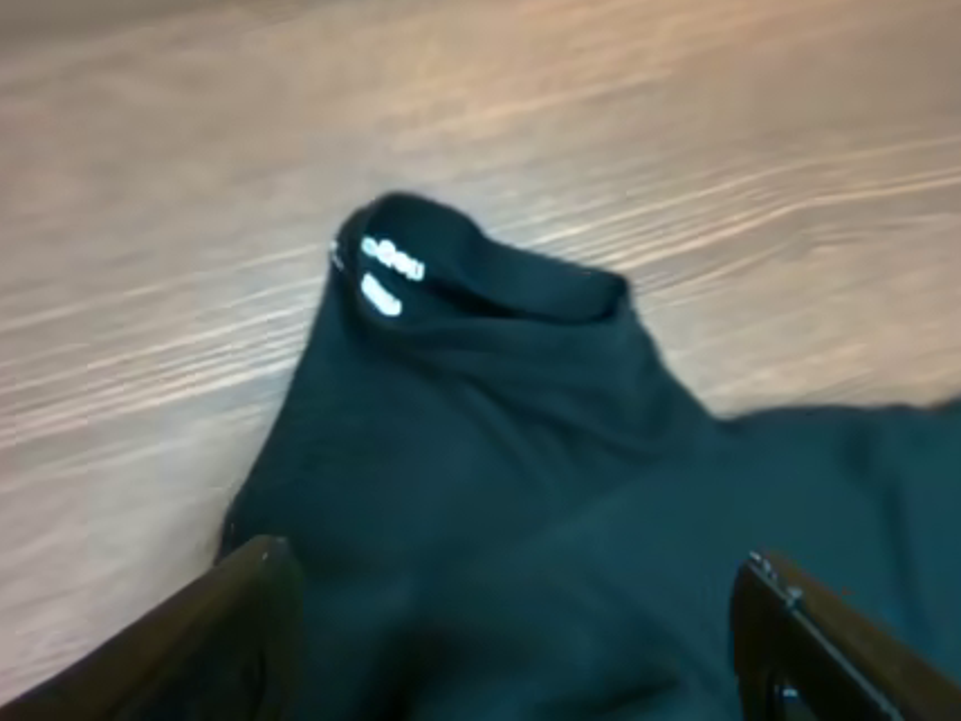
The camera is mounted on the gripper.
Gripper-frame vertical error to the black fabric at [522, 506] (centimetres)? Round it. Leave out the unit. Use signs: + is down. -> 12
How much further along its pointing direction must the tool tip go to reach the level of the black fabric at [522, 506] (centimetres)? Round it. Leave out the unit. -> 15
